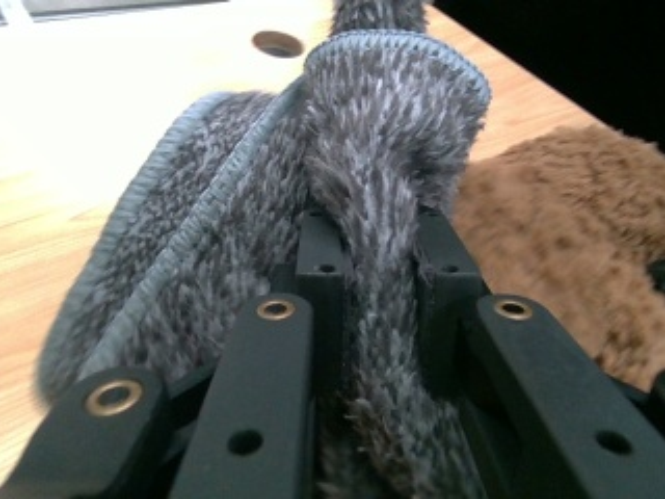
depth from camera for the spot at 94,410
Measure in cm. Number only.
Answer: 5.8
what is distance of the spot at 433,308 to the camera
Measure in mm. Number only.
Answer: 82
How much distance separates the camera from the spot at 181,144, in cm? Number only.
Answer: 14.1
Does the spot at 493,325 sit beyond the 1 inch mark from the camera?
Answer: Yep.
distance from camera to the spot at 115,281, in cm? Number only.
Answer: 12.0
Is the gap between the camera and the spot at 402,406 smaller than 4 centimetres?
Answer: Nope.
